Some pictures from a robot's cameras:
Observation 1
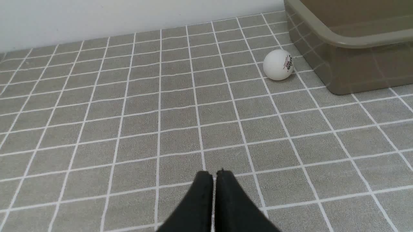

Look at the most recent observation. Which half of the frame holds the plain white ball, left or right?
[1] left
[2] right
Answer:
2
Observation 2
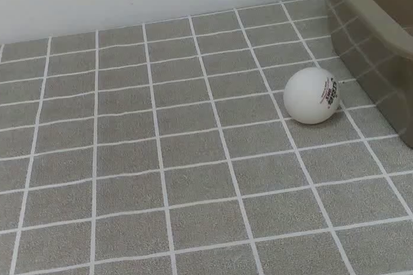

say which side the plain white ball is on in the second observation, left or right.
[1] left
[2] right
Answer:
2
